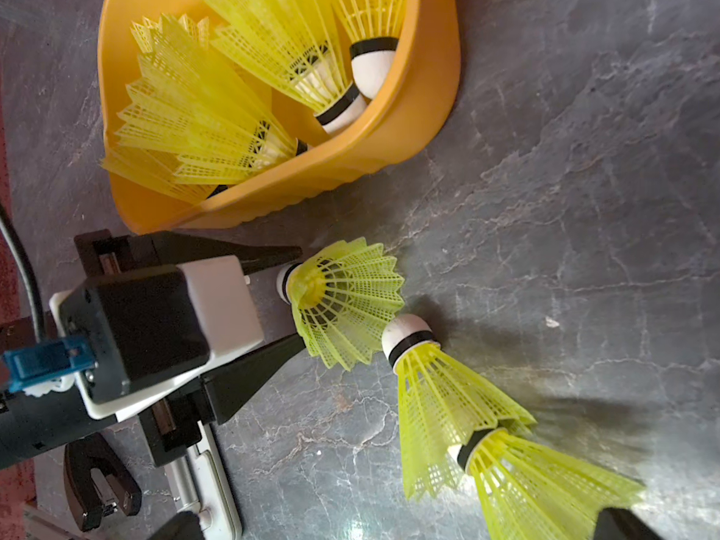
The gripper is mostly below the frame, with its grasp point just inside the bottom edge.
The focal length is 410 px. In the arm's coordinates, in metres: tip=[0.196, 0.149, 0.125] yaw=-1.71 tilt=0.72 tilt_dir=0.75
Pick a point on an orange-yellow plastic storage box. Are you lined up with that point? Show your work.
Orange-yellow plastic storage box: at (403, 118)
Spot straight below the gripper: (516, 436)
Error right in the picture ≈ -0.046 m
Error up in the picture ≈ 0.120 m
Picture right, in the arm's axes = (cos(yaw), sin(yaw)) = (cos(-1.71), sin(-1.71)) = (-0.139, -0.990)
Picture up, in the arm's axes = (-sin(yaw), cos(yaw)) = (0.990, -0.139)
Move = error right · picture right + error up · picture up = -0.046 · (-0.139, -0.990) + 0.120 · (0.990, -0.139) = (0.125, 0.029) m
Target = tip + move = (0.196, 0.149) + (0.125, 0.029) = (0.321, 0.178) m
Distance to move = √(0.125² + 0.029²) = 0.128 m
Lined up (within 0.02 m)? 0.128 ≥ 0.02, so no
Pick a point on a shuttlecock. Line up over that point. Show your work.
Shuttlecock: at (342, 288)
Spot straight below the gripper: (516, 436)
Error right in the picture ≈ -0.104 m
Error up in the picture ≈ 0.053 m
Picture right, in the arm's axes = (cos(yaw), sin(yaw)) = (cos(-1.71), sin(-1.71)) = (-0.139, -0.990)
Picture up, in the arm's axes = (-sin(yaw), cos(yaw)) = (0.990, -0.139)
Move = error right · picture right + error up · picture up = -0.104 · (-0.139, -0.990) + 0.053 · (0.990, -0.139) = (0.067, 0.096) m
Target = tip + move = (0.196, 0.149) + (0.067, 0.096) = (0.263, 0.245) m
Distance to move = √(0.067² + 0.096²) = 0.117 m
Lined up before moving (within 0.02 m)? 0.117 ≥ 0.02, so no
